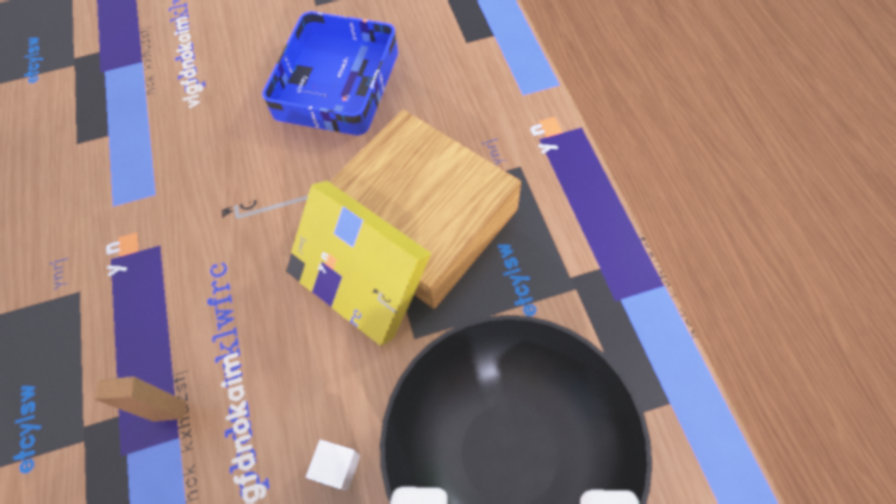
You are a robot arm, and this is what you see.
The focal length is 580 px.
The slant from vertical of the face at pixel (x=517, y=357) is 44 degrees.
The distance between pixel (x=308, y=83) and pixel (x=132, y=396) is 31.1 centimeters.
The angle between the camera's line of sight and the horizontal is 64 degrees.
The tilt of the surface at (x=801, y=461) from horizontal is 0 degrees.
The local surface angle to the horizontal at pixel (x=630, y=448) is 65 degrees.
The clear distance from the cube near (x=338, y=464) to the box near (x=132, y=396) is 10.3 centimeters.
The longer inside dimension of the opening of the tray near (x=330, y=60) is 10.3 centimeters.
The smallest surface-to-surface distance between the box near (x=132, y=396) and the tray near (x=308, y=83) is 24.7 centimeters.
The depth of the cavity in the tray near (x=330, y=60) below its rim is 2.4 centimeters.
